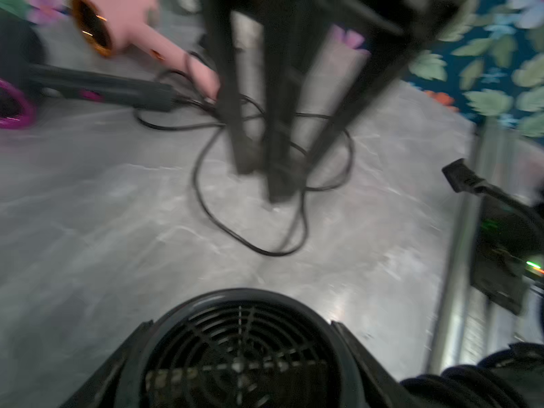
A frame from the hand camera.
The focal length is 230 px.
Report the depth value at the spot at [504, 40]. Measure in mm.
472

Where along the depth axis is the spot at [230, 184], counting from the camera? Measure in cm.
30.6

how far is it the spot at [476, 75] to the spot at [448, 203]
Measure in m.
0.296

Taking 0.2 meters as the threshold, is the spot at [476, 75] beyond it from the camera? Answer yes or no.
yes

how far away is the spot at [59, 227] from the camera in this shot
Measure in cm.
22.4

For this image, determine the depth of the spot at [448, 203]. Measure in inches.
15.9

